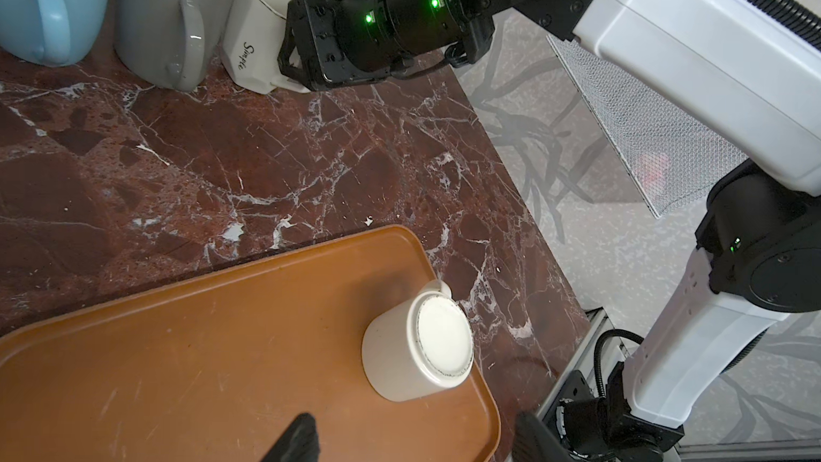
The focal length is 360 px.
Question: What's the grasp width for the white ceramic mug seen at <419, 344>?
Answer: About 10.9 cm.

